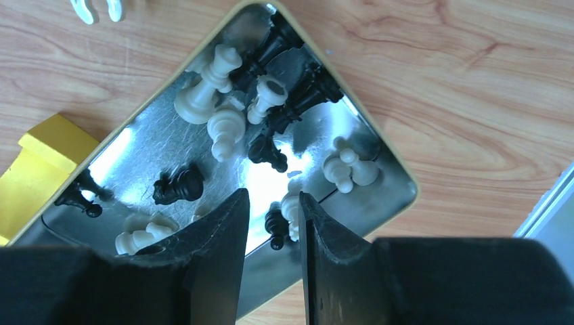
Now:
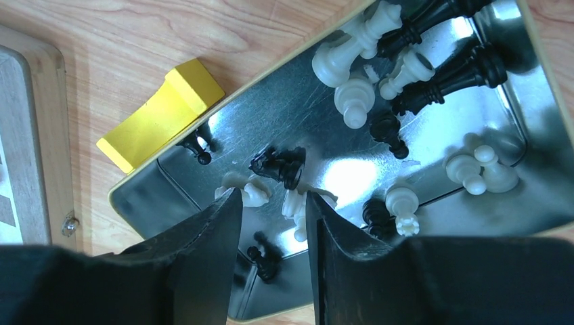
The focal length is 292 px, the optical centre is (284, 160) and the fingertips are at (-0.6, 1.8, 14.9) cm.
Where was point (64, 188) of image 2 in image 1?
out of view
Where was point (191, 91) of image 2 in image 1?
[53, 152]
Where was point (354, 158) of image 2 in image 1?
[243, 179]
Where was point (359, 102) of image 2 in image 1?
[225, 135]
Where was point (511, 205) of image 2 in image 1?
[379, 193]
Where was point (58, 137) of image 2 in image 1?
out of view
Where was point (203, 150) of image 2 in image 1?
[91, 203]
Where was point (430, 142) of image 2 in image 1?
[303, 153]
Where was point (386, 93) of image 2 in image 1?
[252, 119]
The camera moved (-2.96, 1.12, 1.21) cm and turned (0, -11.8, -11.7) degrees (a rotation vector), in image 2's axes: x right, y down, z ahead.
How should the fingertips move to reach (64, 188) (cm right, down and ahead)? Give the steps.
Match in image 1: out of view, so can't triangulate
Depth by eye ≈ 21.7 cm
Right of the camera ≈ -16.6 cm
Down from the camera ≈ 2.1 cm
From the fingertips = (right, down, depth) − fingertips = (-16.6, 2.1, 21.7) − (-0.6, 1.8, 14.9) = (-16.0, 0.3, 6.8) cm
Between the fingers? no
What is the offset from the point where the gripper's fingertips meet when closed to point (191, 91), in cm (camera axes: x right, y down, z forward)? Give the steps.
Match in image 1: (53, 152)
Lens distortion: small
Corrected for the turn = (53, 152) rotated by (0, 11.8, 11.7) degrees = (143, 118)
Shift in x = 143 − 191 = -48 px
Pixels from centre = 143 − 284 = -141 px
Depth = (focal length × move right − pixels from centre × move ahead) / shift = (292 × (-2.96) − (-141) × 1.21) / (-48) = (-864.32 − (-170.61)) / (-48) = -693.71 / (-48) = 14.5 cm
Right of the camera = (x − centre x) × depth / focal length = (191 − 284) × 14.5 / 292 = -4.6 cm
Down from the camera = (y − centre y) × depth / focal length = (91 − 160) × 14.5 / 292 = -3.4 cm
From the fingertips = (right, down, depth) − fingertips = (-4.6, -3.4, 14.5) − (-0.6, 1.8, 14.9) = (-4.0, -5.2, -0.4) cm
Between the fingers? no
